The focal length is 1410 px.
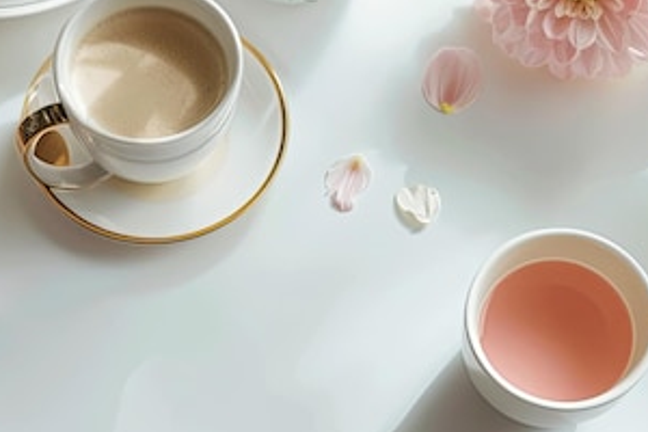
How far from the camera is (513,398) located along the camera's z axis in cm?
88

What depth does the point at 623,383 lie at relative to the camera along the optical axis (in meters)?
0.86

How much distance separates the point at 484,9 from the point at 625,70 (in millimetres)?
110

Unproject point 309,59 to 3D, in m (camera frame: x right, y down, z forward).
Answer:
(-0.01, -0.11, 1.02)

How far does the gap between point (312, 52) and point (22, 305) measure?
276mm

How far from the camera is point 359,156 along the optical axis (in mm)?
994

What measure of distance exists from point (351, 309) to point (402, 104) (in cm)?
16

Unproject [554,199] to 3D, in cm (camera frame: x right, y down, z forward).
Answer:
(16, -1, 99)

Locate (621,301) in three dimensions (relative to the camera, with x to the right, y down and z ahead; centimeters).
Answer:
(19, 6, 92)

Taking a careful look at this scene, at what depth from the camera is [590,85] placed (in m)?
1.02

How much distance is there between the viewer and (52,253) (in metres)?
0.96

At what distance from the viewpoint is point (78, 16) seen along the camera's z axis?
0.90m

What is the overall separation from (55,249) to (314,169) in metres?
0.19

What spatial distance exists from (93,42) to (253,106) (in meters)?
0.12

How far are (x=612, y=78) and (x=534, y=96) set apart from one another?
6cm

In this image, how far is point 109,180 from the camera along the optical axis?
37.5 inches

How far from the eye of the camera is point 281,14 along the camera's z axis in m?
1.03

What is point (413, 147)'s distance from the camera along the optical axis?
1.00 meters
